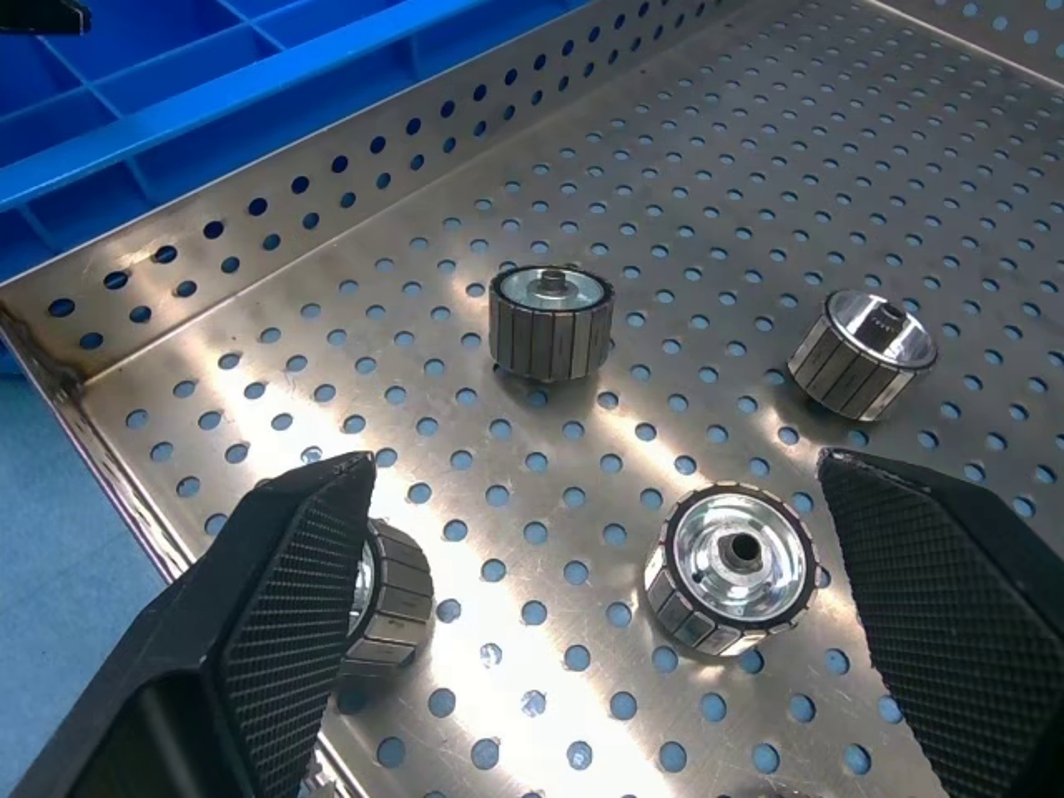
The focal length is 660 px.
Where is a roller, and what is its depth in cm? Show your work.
Pixel: (732, 574)
Endpoints: (695, 646), (770, 496)
Apparent span = sqrt((770 - 695)^2 + (646 - 496)^2) = 168 px
True span ≈ 4.3 cm
Depth = focal length * true span / apparent span = 660 * 4.3 / 168 = 16.9 cm
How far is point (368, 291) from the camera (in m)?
0.24
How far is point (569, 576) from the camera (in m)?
0.19
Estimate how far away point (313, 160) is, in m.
0.22
